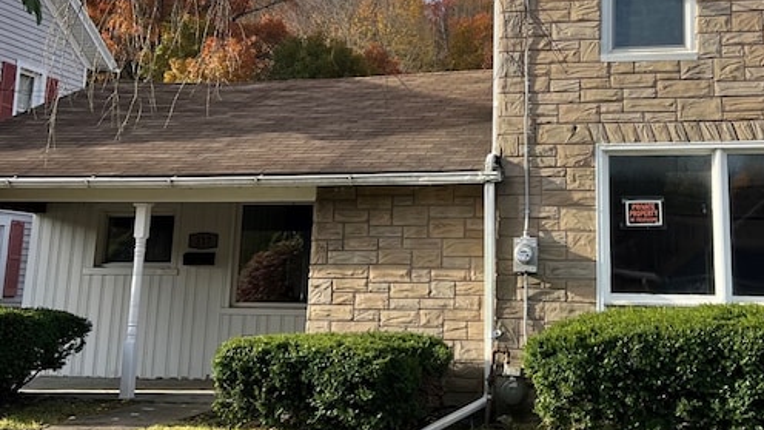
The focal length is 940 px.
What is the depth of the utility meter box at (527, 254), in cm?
897.7
